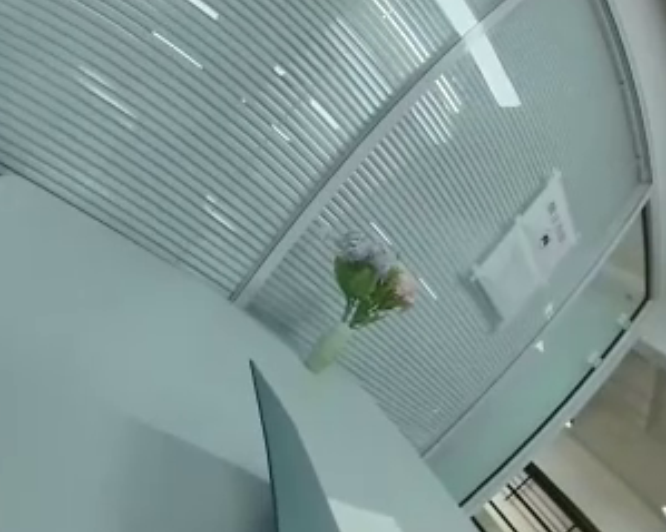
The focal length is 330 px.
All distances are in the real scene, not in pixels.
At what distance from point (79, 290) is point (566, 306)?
1.654m

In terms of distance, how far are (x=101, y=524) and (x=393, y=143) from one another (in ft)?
2.920

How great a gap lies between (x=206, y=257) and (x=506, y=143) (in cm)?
89.3

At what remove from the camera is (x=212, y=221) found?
0.724 meters

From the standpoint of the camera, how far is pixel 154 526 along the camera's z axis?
0.128m

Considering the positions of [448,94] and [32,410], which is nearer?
[32,410]

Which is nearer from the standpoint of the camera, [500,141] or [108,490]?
[108,490]

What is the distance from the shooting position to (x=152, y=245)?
2.225 ft

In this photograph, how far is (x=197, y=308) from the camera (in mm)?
543

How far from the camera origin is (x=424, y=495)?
469 millimetres

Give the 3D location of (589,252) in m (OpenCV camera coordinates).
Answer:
(1.086, -0.128, 1.320)

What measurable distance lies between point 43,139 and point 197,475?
0.706m

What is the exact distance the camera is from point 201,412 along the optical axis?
26.9 cm

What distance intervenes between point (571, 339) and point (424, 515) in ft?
5.451

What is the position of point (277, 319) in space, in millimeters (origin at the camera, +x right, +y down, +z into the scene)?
(-140, 131, 839)

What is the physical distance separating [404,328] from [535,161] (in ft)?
2.269

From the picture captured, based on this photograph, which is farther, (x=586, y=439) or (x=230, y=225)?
(x=586, y=439)

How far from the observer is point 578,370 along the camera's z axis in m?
1.773

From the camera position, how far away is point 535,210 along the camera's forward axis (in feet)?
3.608

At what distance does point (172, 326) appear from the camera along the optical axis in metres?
0.403

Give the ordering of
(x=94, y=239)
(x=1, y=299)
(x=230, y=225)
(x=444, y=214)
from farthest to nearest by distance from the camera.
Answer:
(x=444, y=214)
(x=230, y=225)
(x=94, y=239)
(x=1, y=299)

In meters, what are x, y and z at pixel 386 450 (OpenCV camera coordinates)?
(0.106, 0.331, 0.546)

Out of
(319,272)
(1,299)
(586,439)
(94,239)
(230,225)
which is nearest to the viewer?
(1,299)
